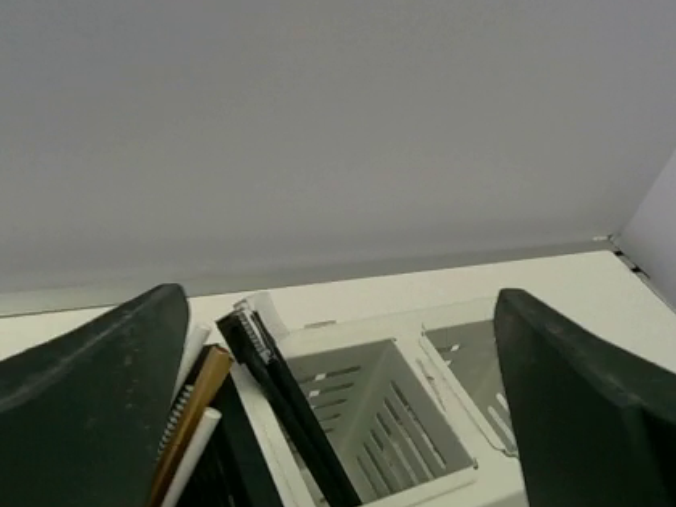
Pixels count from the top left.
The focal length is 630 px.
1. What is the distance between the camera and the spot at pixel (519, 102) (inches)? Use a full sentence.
From where the picture was taken, the spot at pixel (519, 102) is about 20.9 inches away.
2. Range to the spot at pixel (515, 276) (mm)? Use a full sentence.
The camera sees the spot at pixel (515, 276) at a depth of 616 millimeters.
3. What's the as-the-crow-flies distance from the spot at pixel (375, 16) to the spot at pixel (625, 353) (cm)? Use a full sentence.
The estimated distance from the spot at pixel (625, 353) to the spot at pixel (375, 16) is 36.5 centimeters.
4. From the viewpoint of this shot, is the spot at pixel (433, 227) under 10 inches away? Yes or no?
no
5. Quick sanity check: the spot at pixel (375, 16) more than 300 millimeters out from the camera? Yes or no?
yes
